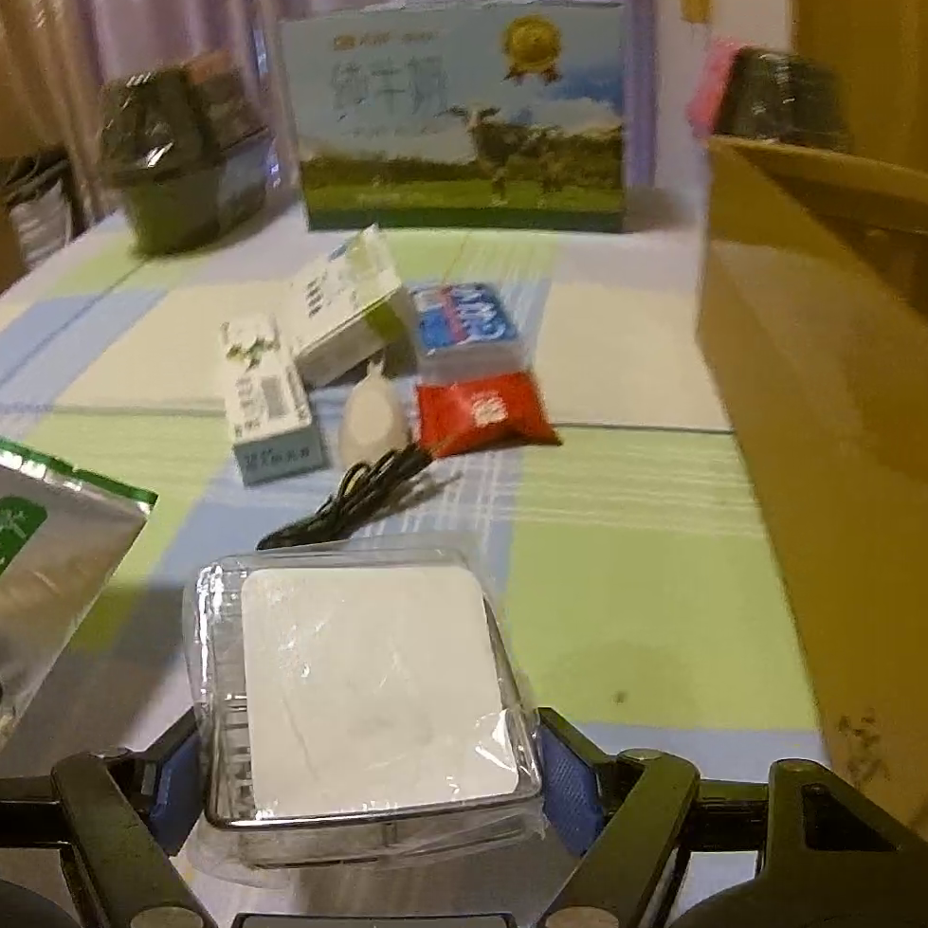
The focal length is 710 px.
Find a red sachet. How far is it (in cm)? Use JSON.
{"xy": [478, 414], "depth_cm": 31.9}
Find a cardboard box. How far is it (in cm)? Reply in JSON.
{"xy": [883, 312], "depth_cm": 14.4}
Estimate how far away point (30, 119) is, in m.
1.41
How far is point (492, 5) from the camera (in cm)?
40.5
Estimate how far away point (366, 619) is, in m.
0.14
